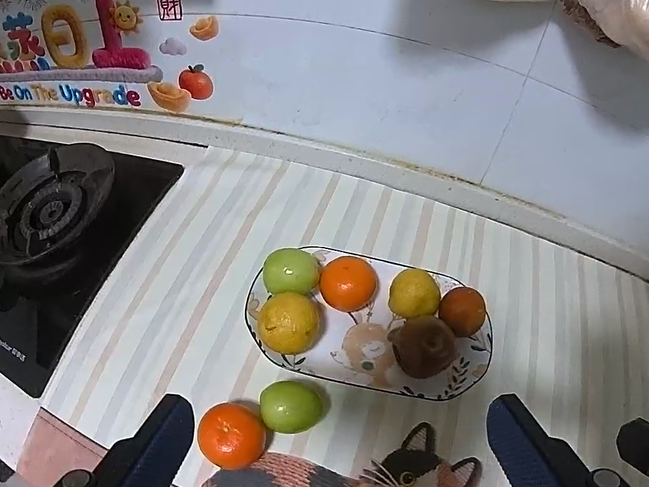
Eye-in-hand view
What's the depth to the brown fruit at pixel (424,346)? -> Around 374 millimeters
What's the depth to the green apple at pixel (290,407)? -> Around 343 millimeters
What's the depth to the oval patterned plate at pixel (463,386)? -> Around 390 millimeters
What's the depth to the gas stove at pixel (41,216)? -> Around 470 millimeters
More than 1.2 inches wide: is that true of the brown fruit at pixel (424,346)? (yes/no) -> Yes
